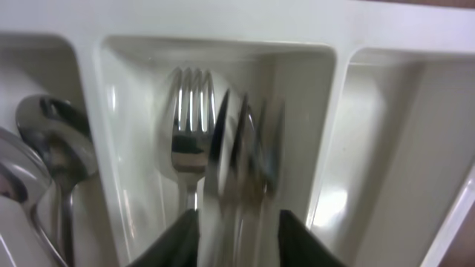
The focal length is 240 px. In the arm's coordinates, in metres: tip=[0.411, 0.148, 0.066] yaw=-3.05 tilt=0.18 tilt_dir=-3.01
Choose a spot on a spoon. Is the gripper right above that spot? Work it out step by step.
Spoon: pixel (52, 123)
Where the gripper would land: (218, 148)
Offset right in the picture: about -0.082 m
Offset up in the picture: about 0.027 m
Picture right, in the arm's axes = (cos(yaw), sin(yaw)) = (cos(-3.05), sin(-3.05)) = (-0.996, -0.091)
Picture up, in the arm's axes = (-sin(yaw), cos(yaw)) = (0.091, -0.996)
Move = offset right * picture right + offset up * picture up = -0.082 * (-0.996, -0.091) + 0.027 * (0.091, -0.996) = (0.084, -0.019) m
New position = tip + move = (0.411, 0.148) + (0.084, -0.019) = (0.495, 0.129) m
Distance to move = sqrt(0.084^2 + (-0.019)^2) = 0.086 m
Lined up (within 0.02 m)? 0.086 >= 0.02, so no
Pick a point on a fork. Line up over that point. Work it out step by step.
Fork: pixel (191, 136)
Where the gripper would land: (218, 148)
Offset right in the picture: about -0.015 m
Offset up in the picture: about 0.009 m
Picture right, in the arm's axes = (cos(yaw), sin(yaw)) = (cos(-3.05), sin(-3.05)) = (-0.996, -0.091)
Picture up, in the arm's axes = (-sin(yaw), cos(yaw)) = (0.091, -0.996)
Move = offset right * picture right + offset up * picture up = -0.015 * (-0.996, -0.091) + 0.009 * (0.091, -0.996) = (0.016, -0.008) m
New position = tip + move = (0.411, 0.148) + (0.016, -0.008) = (0.427, 0.140) m
Distance to move = sqrt(0.016^2 + (-0.008)^2) = 0.018 m
Lined up before moving (within 0.02 m)? 0.018 < 0.02, so yes
